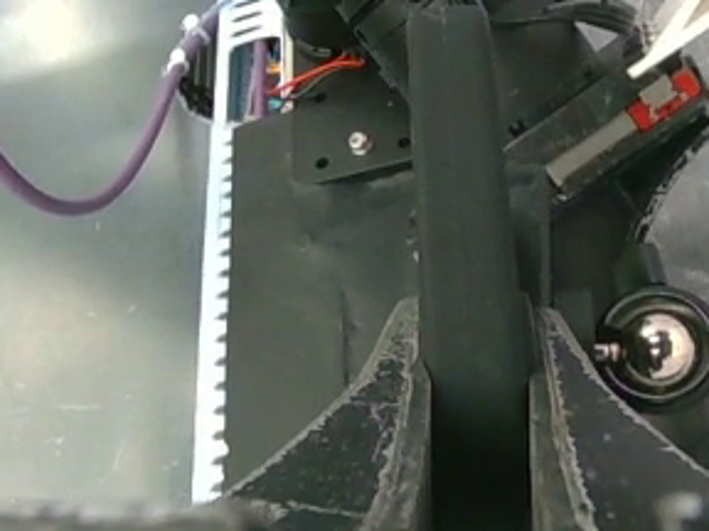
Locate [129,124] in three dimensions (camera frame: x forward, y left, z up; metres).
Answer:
(0.527, 0.117, 0.075)

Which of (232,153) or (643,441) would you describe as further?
(232,153)

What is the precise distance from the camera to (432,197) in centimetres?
13.0

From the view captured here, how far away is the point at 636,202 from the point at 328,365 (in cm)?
17.0

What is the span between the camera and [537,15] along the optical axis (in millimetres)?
270

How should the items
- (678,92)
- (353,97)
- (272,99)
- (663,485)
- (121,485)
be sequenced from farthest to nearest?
(272,99), (353,97), (121,485), (678,92), (663,485)

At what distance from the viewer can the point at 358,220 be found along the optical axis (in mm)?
439

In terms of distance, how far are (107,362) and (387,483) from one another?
15.17 inches

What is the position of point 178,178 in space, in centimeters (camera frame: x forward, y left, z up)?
(49.5, 8.6, 4.4)

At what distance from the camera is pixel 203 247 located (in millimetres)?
468

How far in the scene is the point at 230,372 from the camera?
42.7 centimetres

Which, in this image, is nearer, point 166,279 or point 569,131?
point 569,131

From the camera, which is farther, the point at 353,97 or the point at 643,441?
the point at 353,97

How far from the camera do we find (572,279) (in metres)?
0.29

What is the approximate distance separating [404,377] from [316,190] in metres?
0.34

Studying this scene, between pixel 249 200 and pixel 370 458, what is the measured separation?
1.244 ft

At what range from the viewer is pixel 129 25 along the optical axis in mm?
566

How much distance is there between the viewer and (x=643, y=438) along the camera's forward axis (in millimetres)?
94

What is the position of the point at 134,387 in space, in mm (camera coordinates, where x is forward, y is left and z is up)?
(443, 94, -52)

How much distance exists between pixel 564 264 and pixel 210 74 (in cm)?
29.1

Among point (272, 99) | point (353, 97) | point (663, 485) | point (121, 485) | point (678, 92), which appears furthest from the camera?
point (272, 99)

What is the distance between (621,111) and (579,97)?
1.2 cm

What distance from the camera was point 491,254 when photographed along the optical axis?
0.12 m
